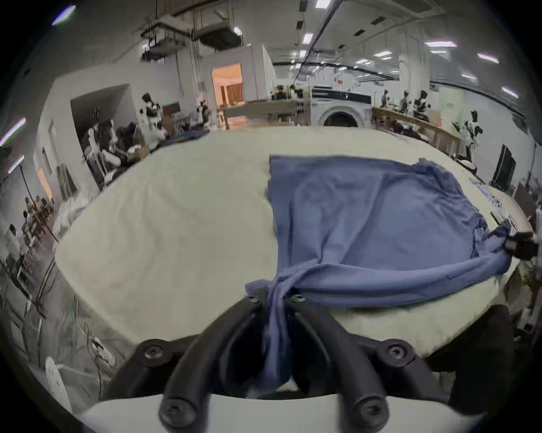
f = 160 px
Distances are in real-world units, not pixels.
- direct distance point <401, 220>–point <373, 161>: 8.7 in
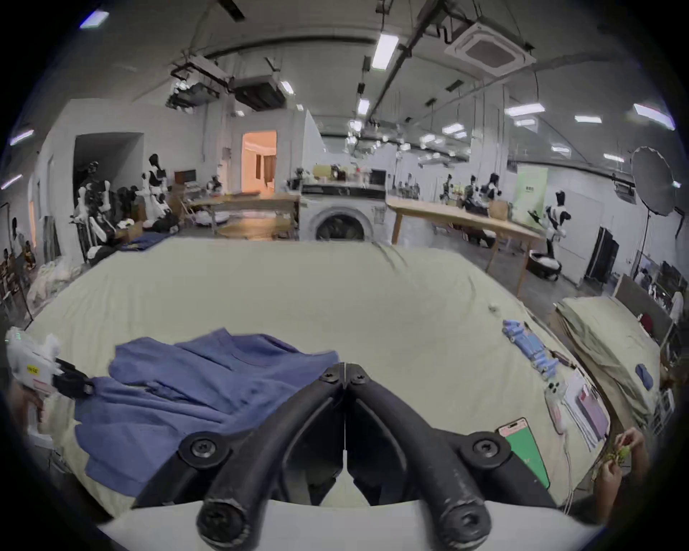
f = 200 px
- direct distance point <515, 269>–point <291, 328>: 145.4 in
